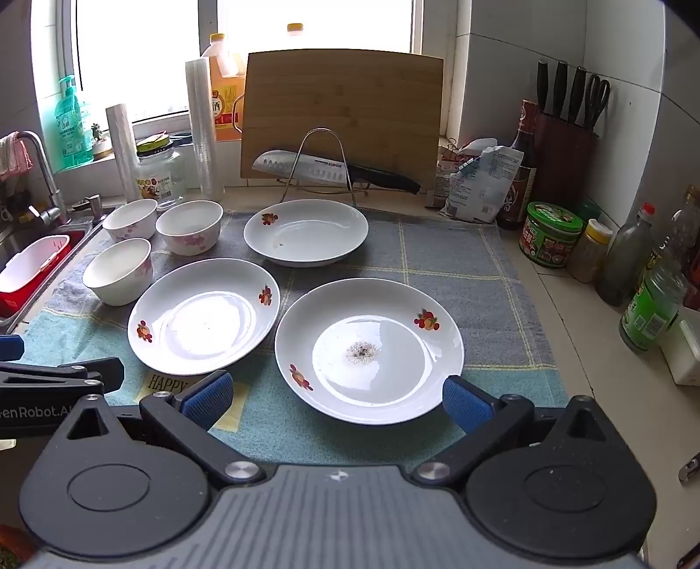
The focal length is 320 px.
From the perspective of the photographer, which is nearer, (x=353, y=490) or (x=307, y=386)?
(x=353, y=490)

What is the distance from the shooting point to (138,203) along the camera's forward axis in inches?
20.21

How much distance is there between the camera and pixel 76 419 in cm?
6.0

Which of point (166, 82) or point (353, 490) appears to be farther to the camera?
point (166, 82)

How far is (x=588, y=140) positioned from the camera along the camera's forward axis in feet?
1.303

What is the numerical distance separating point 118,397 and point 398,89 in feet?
1.996

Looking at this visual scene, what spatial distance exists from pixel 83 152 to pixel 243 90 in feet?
1.760

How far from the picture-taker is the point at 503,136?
1.747ft

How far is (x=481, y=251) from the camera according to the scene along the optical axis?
482 mm

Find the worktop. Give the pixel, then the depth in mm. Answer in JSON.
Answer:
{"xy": [582, 315], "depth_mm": 378}

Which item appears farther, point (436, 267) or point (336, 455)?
point (436, 267)

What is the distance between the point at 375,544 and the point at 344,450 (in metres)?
0.236

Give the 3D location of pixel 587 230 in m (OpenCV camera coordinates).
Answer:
(0.401, -0.113, 0.404)

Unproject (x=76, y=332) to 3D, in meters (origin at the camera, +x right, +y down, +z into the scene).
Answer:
(-0.358, 0.044, 0.334)

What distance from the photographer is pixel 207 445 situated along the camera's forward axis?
6.2 centimetres

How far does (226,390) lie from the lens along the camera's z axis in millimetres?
123

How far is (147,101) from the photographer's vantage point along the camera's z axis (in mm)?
658

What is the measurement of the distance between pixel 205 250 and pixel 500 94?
0.609 m
